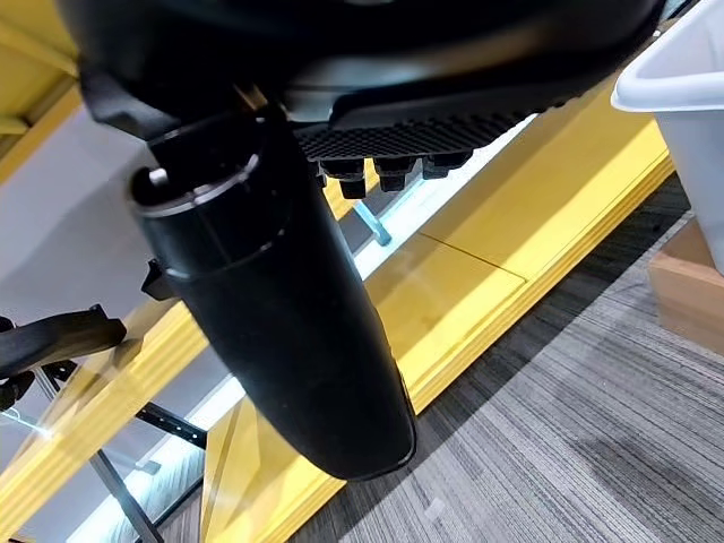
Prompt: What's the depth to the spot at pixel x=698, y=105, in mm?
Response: Maybe 286 mm.

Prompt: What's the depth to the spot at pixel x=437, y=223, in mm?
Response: Maybe 981 mm.

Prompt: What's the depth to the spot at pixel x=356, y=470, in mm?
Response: Maybe 91 mm.

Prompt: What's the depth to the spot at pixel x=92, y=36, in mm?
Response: Maybe 44 mm.

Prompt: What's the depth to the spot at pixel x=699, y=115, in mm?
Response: Maybe 290 mm.

